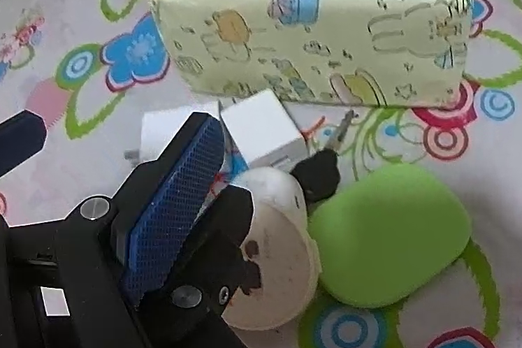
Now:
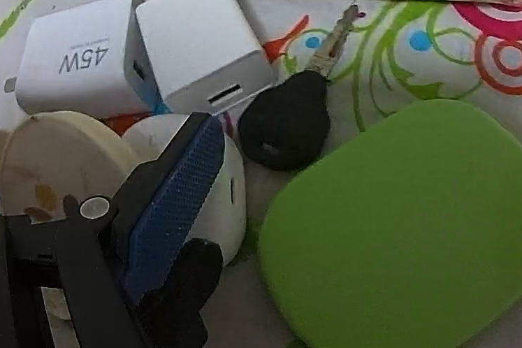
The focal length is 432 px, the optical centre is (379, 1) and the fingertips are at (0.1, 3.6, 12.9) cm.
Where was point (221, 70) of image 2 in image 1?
[280, 149]
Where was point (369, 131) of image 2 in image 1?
[361, 181]
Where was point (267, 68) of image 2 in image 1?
[304, 147]
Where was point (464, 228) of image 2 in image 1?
[414, 230]
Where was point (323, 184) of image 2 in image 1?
[337, 209]
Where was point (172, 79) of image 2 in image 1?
[252, 154]
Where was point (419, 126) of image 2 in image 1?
[391, 179]
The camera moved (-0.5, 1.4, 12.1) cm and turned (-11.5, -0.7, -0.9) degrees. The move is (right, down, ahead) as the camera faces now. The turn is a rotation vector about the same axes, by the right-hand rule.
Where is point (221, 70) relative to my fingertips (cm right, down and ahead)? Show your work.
In image 1: (280, 149)
Lens distortion: large, but it has little effect on this depth
Without the rotation = (280, 149) rotated by (11.5, 0.7, 0.9) degrees = (288, 56)
Disparity in x = 288 - 221 = 67 px
Pixels from centre = 288 - 379 = -91 px
Depth = (focal length · move right - pixels from centre · move ahead) / disparity = (432 · (-0.5) - (-91) · 12.1) / 67 = (-216 - (-1101.1)) / 67 = 885.1 / 67 = 13.2 cm
Right of the camera ≈ -5.1 cm
Down from the camera ≈ 2.3 cm
Offset = (right, down, depth) - fingertips = (-5.1, 2.3, 13.2) - (0.1, 3.6, 12.9) = (-5.2, -1.3, 0.3) cm
Between the fingers? no
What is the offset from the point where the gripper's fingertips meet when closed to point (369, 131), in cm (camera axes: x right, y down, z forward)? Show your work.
In image 1: (361, 181)
Lens distortion: too large to triangulate
Depth ≈ 13.5 cm
Right of the camera = (x - centre x) · depth / focal length = (369 - 379) · 13.5 / 432 = -0.3 cm
Down from the camera = (y - centre y) · depth / focal length = (131 - 1) · 13.5 / 432 = 4.1 cm
Offset = (right, down, depth) - fingertips = (-0.3, 4.1, 13.5) - (0.1, 3.6, 12.9) = (-0.4, 0.5, 0.6) cm
Between the fingers? yes
